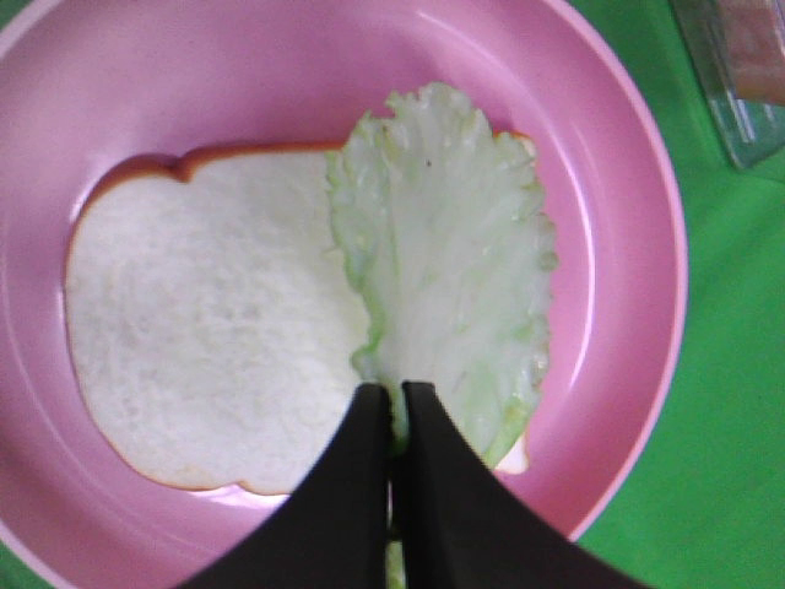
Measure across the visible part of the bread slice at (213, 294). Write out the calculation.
Physical size: about 9.4 cm
Endpoints: (195, 153), (238, 483)
Size in pixels = sqrt((238 - 195)^2 + (483 - 153)^2) = 333 px
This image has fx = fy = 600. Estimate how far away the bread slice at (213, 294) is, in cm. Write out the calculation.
Depth = focal length * physical size / size in pixels = 600 * 9.4 / 333 = 16.9 cm
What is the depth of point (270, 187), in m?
0.160
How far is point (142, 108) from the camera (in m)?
0.161
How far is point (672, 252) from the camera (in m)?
0.187
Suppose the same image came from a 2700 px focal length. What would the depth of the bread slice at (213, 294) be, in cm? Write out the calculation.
Depth = focal length * physical size / size in pixels = 2700 * 9.4 / 333 = 76.2 cm
